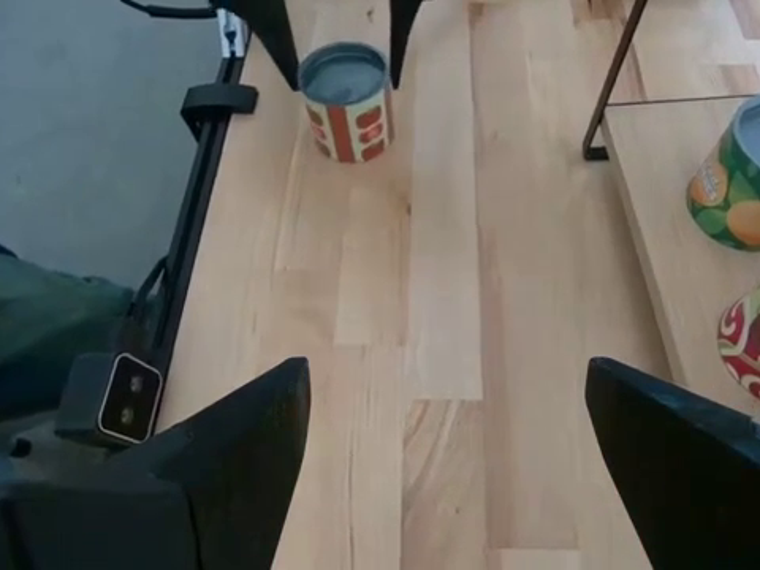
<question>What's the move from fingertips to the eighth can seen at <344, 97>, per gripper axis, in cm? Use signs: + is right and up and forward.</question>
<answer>(-5, 5, 28)</answer>
